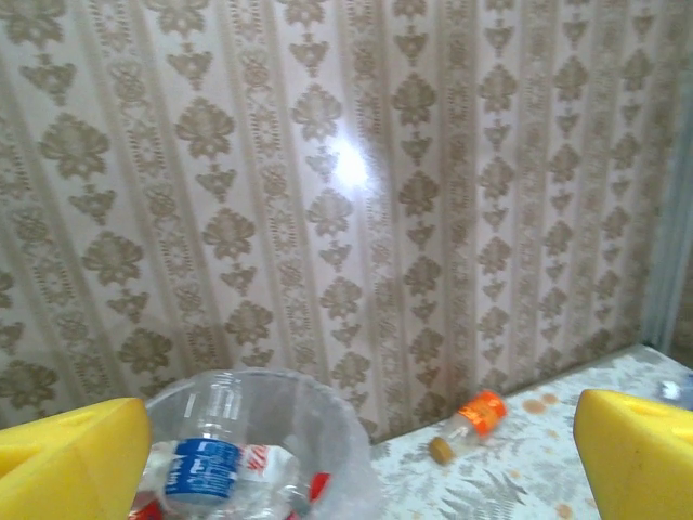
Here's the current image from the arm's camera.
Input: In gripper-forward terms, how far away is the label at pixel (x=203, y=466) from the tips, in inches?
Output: 8 in
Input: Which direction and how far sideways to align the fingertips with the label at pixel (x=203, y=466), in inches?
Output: Left 5 in
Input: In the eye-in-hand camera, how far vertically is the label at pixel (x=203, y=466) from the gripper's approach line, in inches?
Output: Down 10 in
